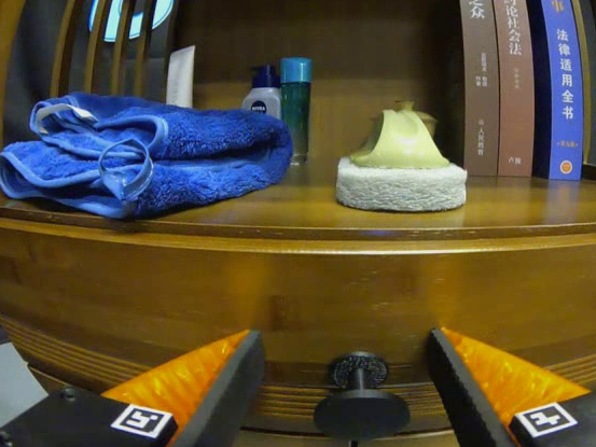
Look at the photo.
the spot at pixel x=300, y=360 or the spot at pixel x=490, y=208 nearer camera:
The spot at pixel x=300, y=360
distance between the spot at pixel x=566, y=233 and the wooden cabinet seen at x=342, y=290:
109 millimetres
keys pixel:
Not found
